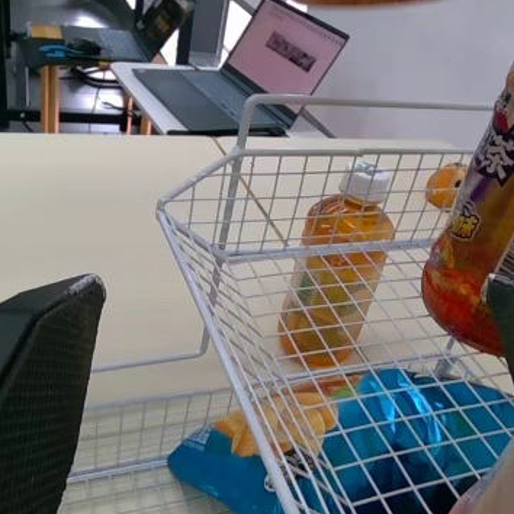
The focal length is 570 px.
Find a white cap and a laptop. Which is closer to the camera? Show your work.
White cap: at (363, 182), depth ~ 36.2 cm
Laptop: at (286, 48), depth ~ 126.8 cm
Depths: 36.2 < 126.8
Closer to the camera: white cap
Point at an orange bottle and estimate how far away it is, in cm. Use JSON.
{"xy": [331, 295], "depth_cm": 38.4}
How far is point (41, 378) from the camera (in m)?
0.07
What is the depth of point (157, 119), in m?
1.08
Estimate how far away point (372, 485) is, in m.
0.24
